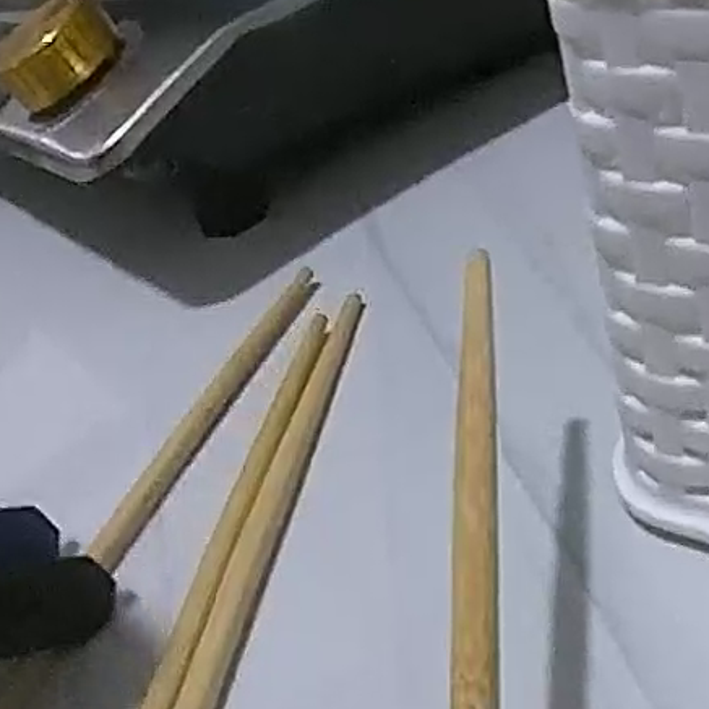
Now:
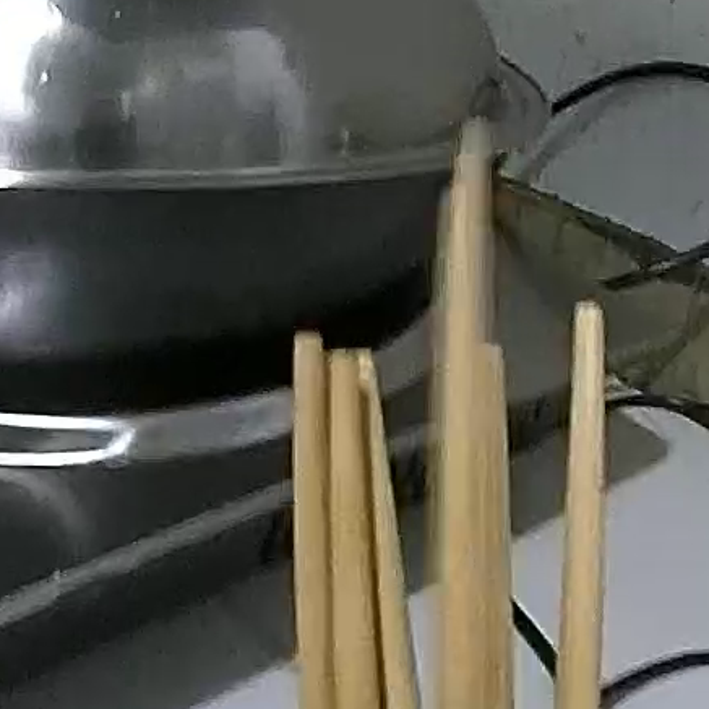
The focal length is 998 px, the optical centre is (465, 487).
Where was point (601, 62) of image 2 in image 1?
out of view
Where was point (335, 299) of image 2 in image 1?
out of view
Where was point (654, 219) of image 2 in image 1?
out of view
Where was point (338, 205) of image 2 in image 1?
out of view
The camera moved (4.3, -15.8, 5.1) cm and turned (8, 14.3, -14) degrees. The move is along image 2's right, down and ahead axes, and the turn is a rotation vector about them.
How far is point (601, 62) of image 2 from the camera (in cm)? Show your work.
Match in image 1: out of view, so can't triangulate
Depth ≈ 48.5 cm
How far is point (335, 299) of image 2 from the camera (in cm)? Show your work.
Match in image 1: out of view, so can't triangulate
Depth ≈ 29.8 cm
